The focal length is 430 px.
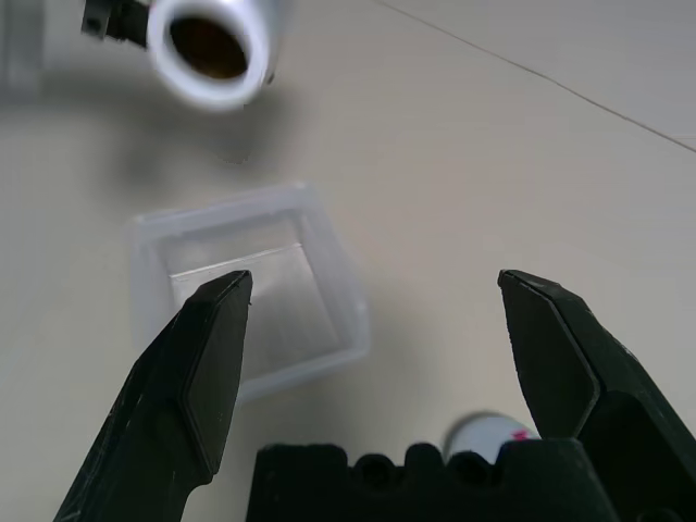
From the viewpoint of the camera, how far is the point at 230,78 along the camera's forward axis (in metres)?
0.180

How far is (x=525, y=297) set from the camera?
0.347ft

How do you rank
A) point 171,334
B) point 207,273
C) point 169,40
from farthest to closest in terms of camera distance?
point 207,273, point 169,40, point 171,334

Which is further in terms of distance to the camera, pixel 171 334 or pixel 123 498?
pixel 171 334

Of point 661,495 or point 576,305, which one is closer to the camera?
point 661,495

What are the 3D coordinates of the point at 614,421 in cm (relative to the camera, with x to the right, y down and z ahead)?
(4.9, 2.9, 7.5)

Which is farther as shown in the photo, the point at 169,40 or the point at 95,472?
the point at 169,40

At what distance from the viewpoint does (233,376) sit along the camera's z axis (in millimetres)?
103

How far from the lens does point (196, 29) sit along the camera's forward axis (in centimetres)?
17.2

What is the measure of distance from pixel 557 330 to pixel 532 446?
37 millimetres

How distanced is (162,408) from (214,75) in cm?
14.9

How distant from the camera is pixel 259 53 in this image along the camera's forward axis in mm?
166

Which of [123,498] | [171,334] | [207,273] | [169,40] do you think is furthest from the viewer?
[207,273]

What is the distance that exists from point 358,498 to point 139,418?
3.9cm

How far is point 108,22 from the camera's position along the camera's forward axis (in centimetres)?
20.0

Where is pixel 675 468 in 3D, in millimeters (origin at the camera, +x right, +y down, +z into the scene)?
(50, 31, 63)

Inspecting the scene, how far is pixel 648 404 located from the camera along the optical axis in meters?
0.071

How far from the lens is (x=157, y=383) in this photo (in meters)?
0.076

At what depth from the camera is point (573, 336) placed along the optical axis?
0.086m

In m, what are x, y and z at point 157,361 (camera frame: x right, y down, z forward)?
(-0.035, 0.019, 0.081)

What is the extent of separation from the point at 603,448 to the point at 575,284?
19.5cm

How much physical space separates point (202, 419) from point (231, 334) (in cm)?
2.4

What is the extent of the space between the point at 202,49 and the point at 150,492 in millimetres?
166
